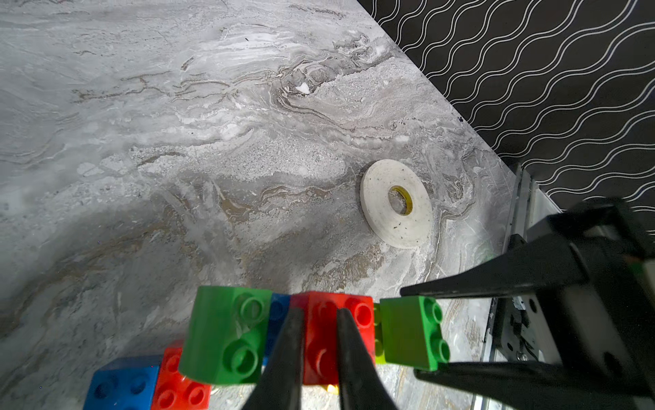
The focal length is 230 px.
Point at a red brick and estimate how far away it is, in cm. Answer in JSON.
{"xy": [329, 337], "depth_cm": 9.0}
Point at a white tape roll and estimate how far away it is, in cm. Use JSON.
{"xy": [396, 203], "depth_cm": 32.4}
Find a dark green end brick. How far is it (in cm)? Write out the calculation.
Position in the image: (412, 333)
Edge pixels: (383, 336), (441, 331)
Span in the image = sqrt((441 - 383)^2 + (336 - 331)^2) = 58 px
Actual span ≈ 3.1 cm
Distance from the camera = focal length * actual span / span in the image = 230 * 3.1 / 58 = 12.3 cm
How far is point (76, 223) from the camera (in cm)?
17.7
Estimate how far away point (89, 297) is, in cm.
16.6
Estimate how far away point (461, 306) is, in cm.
30.7
